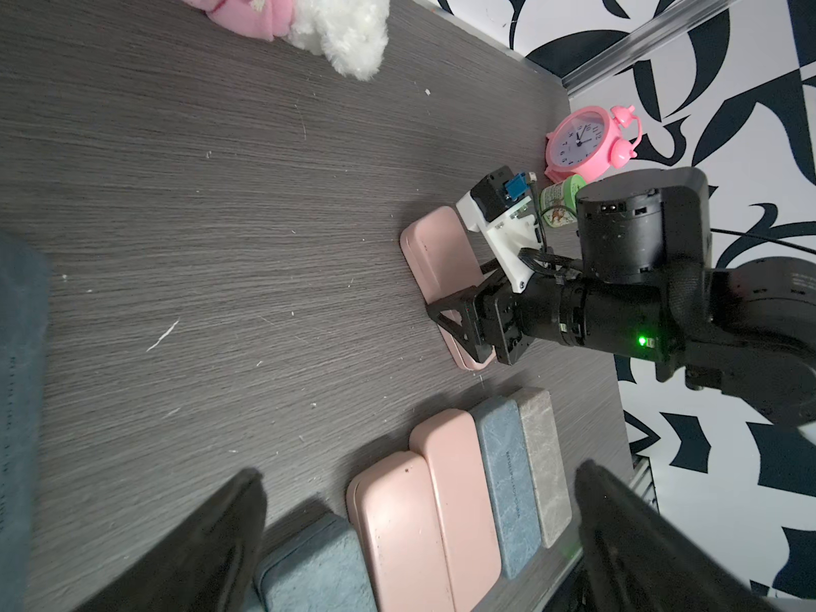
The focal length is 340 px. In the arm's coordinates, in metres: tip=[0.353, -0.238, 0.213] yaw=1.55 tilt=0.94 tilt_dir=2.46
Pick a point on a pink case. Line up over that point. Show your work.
Pink case: at (435, 245)
Going straight down, the gripper lands at: (239, 422)
Gap right in the picture ≈ 0.159 m
Gap up in the picture ≈ 0.150 m
Picture right, in the arm's axes = (cos(yaw), sin(yaw)) = (cos(1.55), sin(1.55)) = (0.021, 1.000)
Picture up, in the arm's axes = (-sin(yaw), cos(yaw)) = (-1.000, 0.021)
Move = gap right × picture right + gap up × picture up = 0.159 × (0.021, 1.000) + 0.150 × (-1.000, 0.021) = (-0.147, 0.162) m
Goal = tip + move = (0.353, -0.238) + (-0.147, 0.162) = (0.206, -0.076) m
Distance to move = √((-0.147)² + 0.162²) = 0.219 m
Lined up to begin with (within 0.02 m)? 0.219 ≥ 0.02, so no
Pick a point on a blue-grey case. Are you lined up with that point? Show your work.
Blue-grey case: at (496, 413)
Going straight down, the gripper lands at: (239, 422)
Gap right in the picture ≈ 0.246 m
Gap up in the picture ≈ -0.006 m (measured in the arm's xy plane; from this camera angle, the point appears above the landing spot)
Picture right, in the arm's axes = (cos(yaw), sin(yaw)) = (cos(1.55), sin(1.55)) = (0.021, 1.000)
Picture up, in the arm's axes = (-sin(yaw), cos(yaw)) = (-1.000, 0.021)
Move = gap right × picture right + gap up × picture up = 0.246 × (0.021, 1.000) + (-0.006) × (-1.000, 0.021) = (0.011, 0.246) m
Goal = tip + move = (0.353, -0.238) + (0.011, 0.246) = (0.364, 0.008) m
Distance to move = √(0.011² + 0.246²) = 0.246 m
Lined up (within 0.02 m)? 0.246 ≥ 0.02, so no
